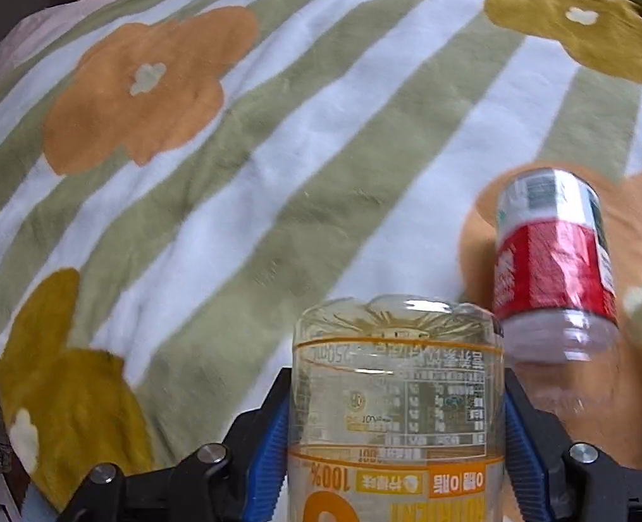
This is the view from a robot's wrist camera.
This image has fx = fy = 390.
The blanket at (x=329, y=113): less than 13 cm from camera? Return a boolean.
False
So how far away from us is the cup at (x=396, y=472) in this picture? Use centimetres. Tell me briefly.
Close to 7.4 cm.
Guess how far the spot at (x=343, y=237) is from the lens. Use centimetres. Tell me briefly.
Roughly 25.0 cm from the viewpoint.
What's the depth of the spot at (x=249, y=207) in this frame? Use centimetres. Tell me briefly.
Close to 28.3 cm.
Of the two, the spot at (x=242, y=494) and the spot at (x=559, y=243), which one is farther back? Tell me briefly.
The spot at (x=559, y=243), by depth.
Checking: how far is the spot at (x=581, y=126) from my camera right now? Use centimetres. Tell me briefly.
I'd say 25.4 cm.
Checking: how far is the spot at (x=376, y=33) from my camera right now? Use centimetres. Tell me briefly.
Depth: 37.1 cm.
